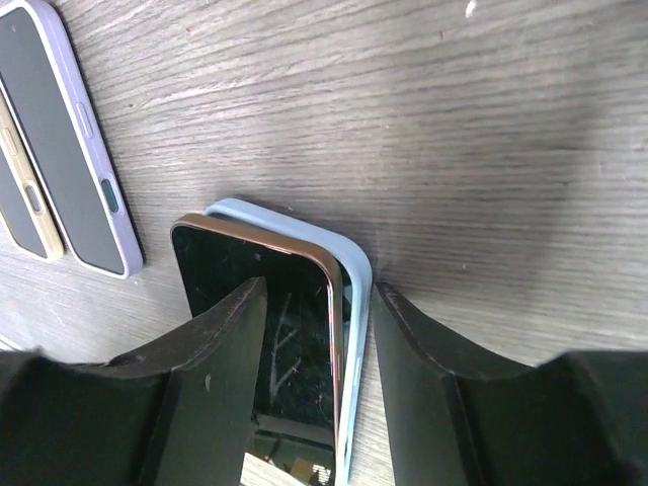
Question: How far must I push the gripper forward so the fingertips line up with the phone @ (42, 83) in cm? Return JSON.
Answer: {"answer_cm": 11}

Question: Work out how far left or right the phone @ (42, 83) is from the claw. Answer in cm. Return JSON. Use signs: + is right.
Answer: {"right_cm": -15}

Question: Give me the fingertip distance to the light-blue case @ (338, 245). Answer in cm. Return JSON.
Answer: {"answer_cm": 2}

